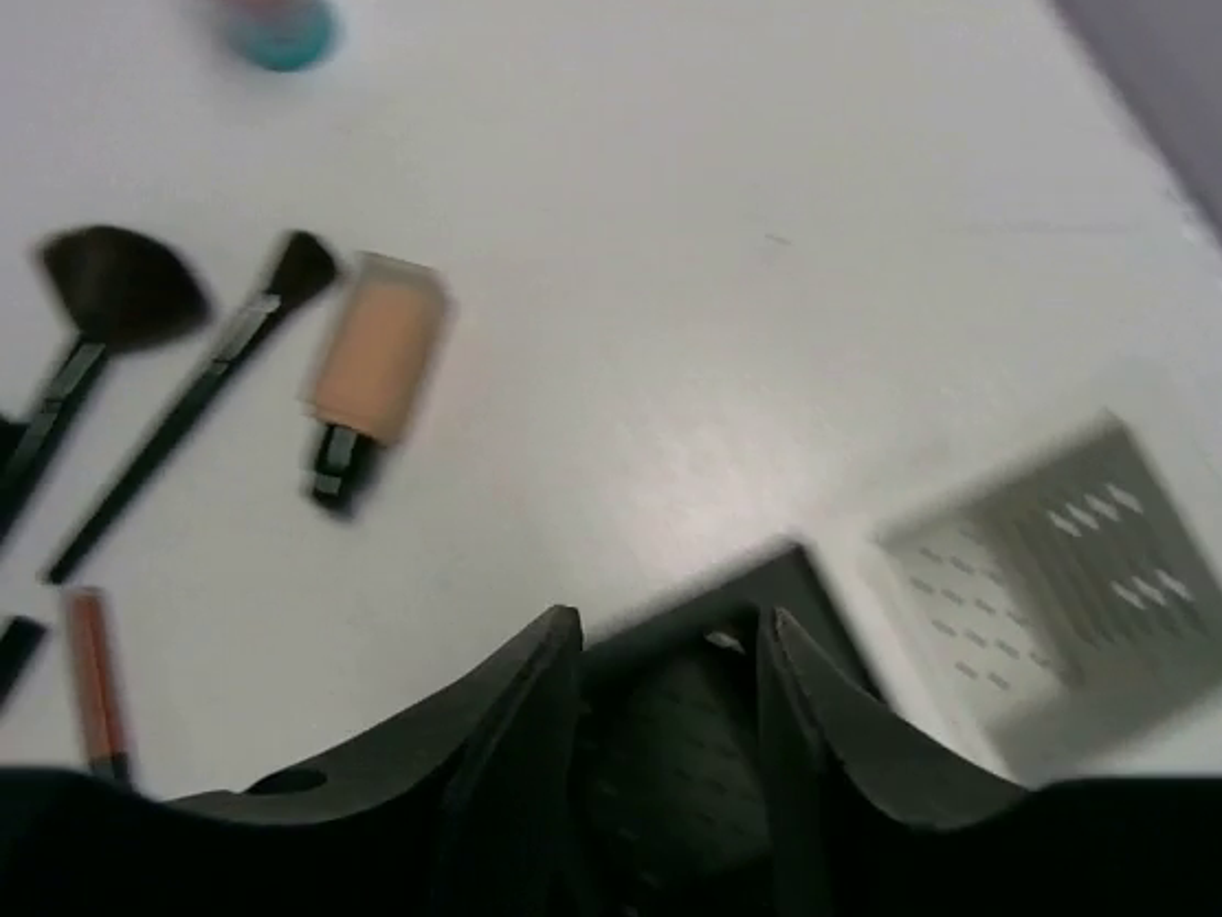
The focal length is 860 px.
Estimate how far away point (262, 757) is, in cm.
32.4
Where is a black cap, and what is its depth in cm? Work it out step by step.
Location: (343, 458)
Edge pixels: (327, 509), (353, 432)
Span in the image = √((353 − 327)² + (509 − 432)²) = 81 px
Actual span ≈ 3.3 cm
Depth = focal length × actual span ÷ span in the image = 860 × 3.3 ÷ 81 = 35.0 cm
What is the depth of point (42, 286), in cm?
35.7
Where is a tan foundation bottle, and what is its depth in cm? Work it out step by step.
Location: (374, 370)
Edge pixels: (323, 504), (411, 265)
Span in the image = √((411 − 323)² + (504 − 265)²) = 255 px
Actual span ≈ 9.8 cm
Depth = focal length × actual span ÷ span in the image = 860 × 9.8 ÷ 255 = 33.1 cm
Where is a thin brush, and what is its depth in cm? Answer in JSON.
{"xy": [304, 267], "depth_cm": 35.3}
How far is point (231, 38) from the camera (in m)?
0.382
